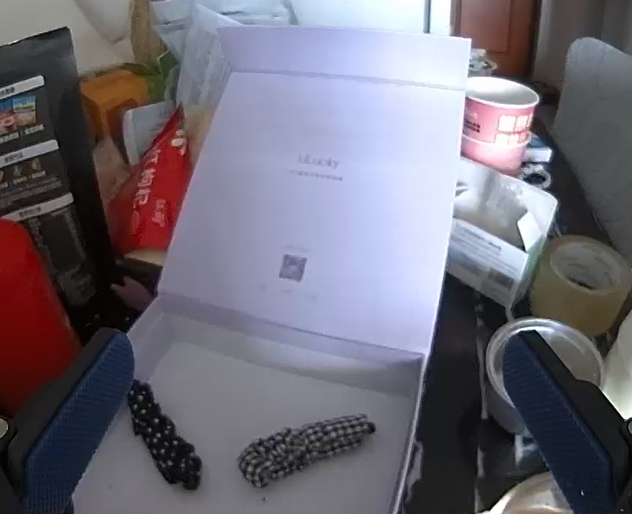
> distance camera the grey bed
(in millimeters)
I can't answer that: there isn't a grey bed in the photo.
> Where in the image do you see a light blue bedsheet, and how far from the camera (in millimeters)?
The camera can't see the light blue bedsheet from here.
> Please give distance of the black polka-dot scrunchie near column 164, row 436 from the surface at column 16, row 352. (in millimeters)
Approx. 123 millimeters.
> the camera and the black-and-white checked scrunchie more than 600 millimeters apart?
No.
